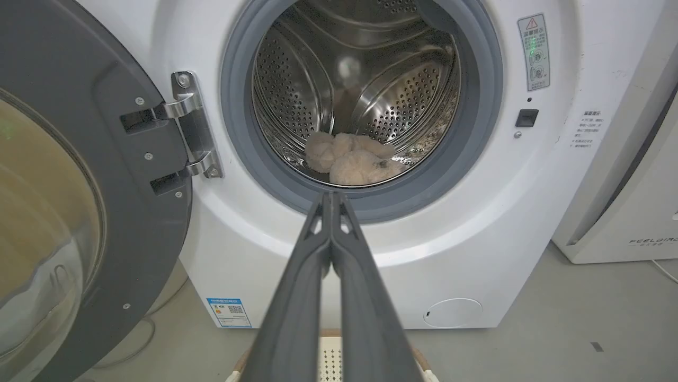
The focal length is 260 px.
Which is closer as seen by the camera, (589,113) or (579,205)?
(589,113)

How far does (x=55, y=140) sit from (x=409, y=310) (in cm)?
56.5

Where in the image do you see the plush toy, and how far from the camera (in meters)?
(353, 158), 0.545 meters

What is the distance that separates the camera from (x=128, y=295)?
312mm

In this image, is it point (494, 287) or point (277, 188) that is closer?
point (277, 188)

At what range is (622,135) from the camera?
0.530m

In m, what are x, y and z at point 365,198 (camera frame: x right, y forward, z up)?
(0.053, 0.440, -0.021)

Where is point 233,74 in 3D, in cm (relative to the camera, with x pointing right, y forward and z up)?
(-11.7, 29.7, 12.8)

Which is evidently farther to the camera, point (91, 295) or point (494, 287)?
point (494, 287)

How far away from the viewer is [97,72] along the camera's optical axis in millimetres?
222

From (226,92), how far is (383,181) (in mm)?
290

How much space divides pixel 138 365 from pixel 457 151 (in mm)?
753

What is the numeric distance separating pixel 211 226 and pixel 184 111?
18.2 cm

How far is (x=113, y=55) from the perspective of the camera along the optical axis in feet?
0.741

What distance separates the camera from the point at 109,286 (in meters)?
0.292

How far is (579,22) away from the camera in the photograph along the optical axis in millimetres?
240

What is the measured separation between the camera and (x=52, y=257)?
188 millimetres

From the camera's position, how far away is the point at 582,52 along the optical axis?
254mm
